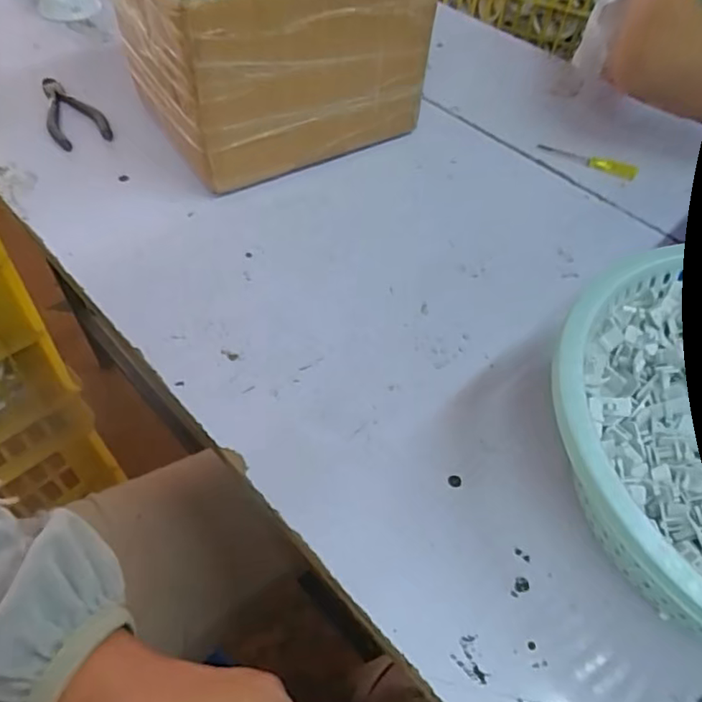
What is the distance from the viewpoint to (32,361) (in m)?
0.76

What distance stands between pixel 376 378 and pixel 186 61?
26.2 cm

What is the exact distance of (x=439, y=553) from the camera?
1.034 ft

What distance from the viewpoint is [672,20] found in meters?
0.51

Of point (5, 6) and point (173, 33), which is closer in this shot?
point (173, 33)

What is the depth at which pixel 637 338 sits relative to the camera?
319 millimetres

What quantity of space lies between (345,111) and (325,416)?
0.29 metres

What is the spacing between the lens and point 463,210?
1.625 feet

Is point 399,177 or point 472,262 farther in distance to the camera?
point 399,177

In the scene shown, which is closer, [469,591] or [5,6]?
[469,591]

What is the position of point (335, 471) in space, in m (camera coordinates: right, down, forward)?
(-0.009, 0.073, 0.341)

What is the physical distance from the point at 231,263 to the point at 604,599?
0.34 metres

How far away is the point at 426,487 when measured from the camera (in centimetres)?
33.9

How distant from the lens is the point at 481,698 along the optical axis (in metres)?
0.27

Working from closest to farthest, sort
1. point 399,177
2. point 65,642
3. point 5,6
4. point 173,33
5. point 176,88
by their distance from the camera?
point 65,642
point 173,33
point 176,88
point 399,177
point 5,6

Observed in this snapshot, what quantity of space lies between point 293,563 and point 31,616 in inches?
10.50

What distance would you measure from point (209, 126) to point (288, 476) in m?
0.28

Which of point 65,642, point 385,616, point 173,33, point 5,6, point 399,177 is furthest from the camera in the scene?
point 5,6

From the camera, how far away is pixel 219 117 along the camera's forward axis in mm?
434

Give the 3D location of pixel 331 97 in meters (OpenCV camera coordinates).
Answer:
(-0.017, -0.214, 0.477)

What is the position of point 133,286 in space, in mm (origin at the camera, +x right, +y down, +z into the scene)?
(-164, -49, 426)

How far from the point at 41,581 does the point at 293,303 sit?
242 mm

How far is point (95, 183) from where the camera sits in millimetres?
503
